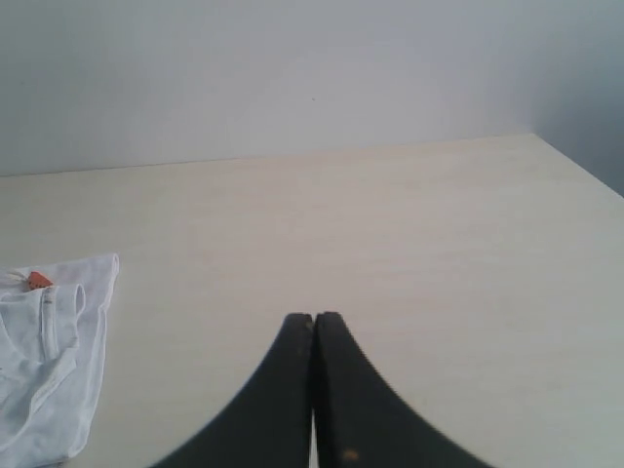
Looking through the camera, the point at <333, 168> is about 659 mm away.
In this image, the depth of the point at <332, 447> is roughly 69 mm.
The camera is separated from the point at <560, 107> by 705 mm.
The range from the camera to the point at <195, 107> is 642 mm.
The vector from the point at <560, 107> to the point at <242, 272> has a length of 534 mm.
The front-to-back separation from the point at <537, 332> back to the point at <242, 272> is 80 mm.
